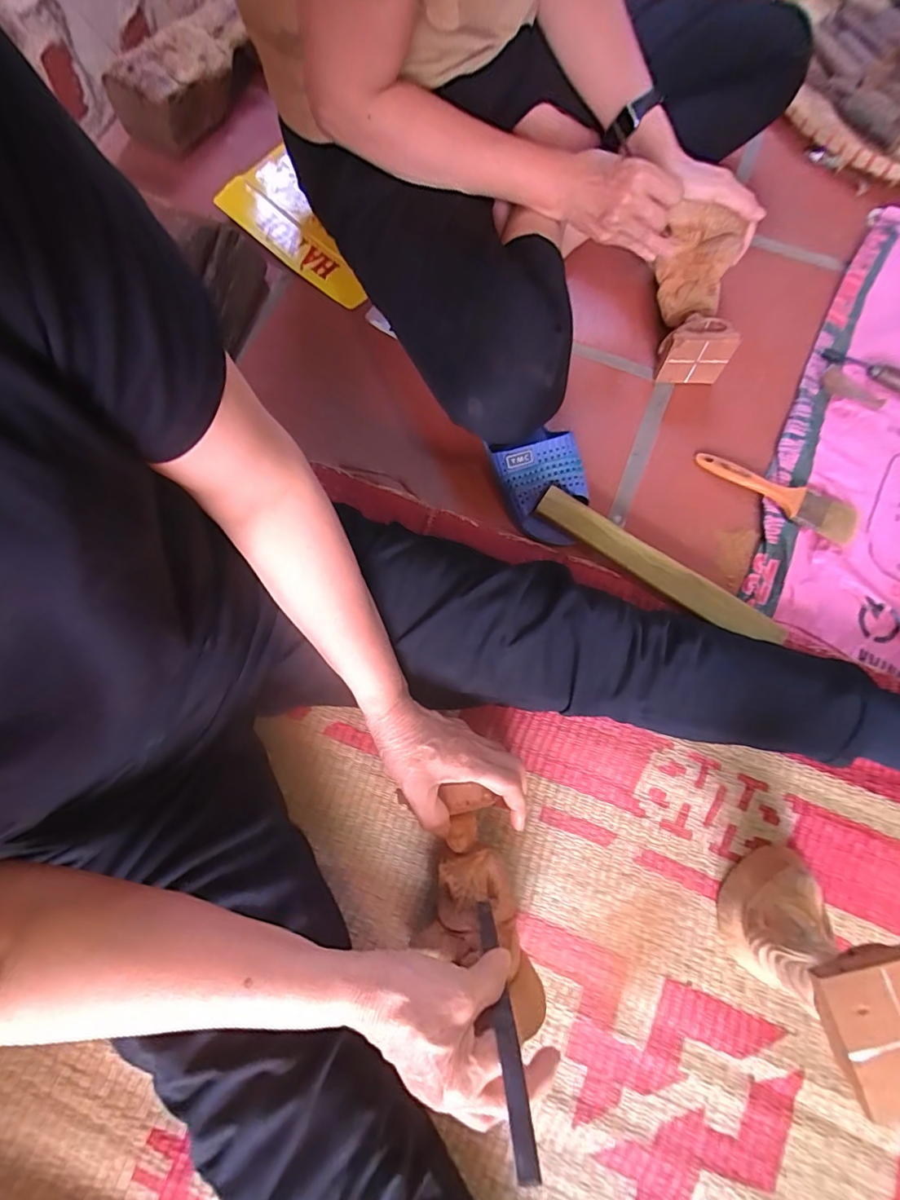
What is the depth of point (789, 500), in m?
0.547
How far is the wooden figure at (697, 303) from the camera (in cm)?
57.6
